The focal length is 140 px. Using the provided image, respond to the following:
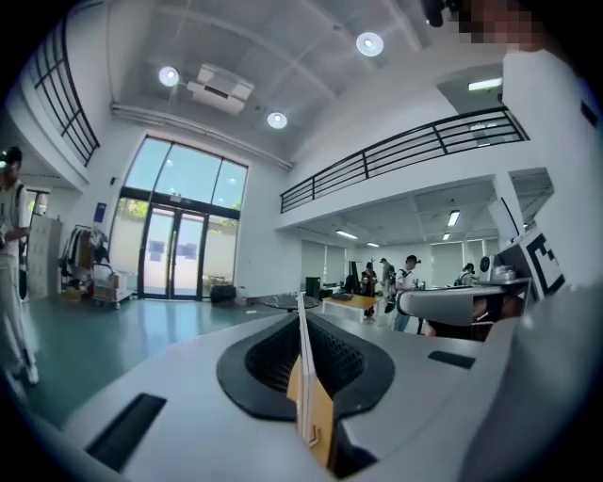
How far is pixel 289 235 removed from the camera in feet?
15.698

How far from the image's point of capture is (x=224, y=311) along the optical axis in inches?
109.00

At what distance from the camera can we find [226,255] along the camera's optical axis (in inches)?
143.94

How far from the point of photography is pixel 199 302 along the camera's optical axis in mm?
2949

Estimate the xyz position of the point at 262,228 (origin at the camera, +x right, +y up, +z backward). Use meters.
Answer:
(-1.093, 0.541, -4.170)

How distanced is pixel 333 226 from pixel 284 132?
3586 mm

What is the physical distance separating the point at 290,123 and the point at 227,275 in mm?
4975

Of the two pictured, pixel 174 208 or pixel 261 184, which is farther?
pixel 261 184

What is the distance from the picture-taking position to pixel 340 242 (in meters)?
6.616

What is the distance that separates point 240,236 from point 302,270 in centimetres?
250.7

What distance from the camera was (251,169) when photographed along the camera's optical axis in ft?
13.103

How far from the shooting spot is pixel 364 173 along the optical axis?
8.083 feet

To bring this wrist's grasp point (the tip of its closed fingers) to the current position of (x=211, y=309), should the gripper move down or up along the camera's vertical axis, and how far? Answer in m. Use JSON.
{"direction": "down", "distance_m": 1.351}

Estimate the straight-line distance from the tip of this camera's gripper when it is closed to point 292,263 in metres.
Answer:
4.716

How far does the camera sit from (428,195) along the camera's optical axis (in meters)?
2.012

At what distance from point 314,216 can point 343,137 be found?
214.1cm

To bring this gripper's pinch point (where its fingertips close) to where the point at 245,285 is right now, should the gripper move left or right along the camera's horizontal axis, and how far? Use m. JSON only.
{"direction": "left", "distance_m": 1.479}

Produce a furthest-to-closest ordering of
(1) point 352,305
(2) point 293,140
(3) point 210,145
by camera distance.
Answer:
(2) point 293,140
(3) point 210,145
(1) point 352,305

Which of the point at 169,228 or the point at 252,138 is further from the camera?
the point at 252,138

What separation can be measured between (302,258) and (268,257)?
144.4 cm

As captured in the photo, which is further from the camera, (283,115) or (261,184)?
(261,184)

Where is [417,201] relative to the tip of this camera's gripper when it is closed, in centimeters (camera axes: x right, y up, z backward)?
(237.2, 94.6, -219.1)

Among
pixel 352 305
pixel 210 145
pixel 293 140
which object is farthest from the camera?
pixel 293 140

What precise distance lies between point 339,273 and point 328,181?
4.625 metres

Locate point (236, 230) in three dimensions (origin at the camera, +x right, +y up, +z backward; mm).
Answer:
(-1775, 464, -3882)

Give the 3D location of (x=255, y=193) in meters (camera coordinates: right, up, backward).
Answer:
(-1.309, 1.611, -4.082)

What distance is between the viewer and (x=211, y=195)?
11.331 ft
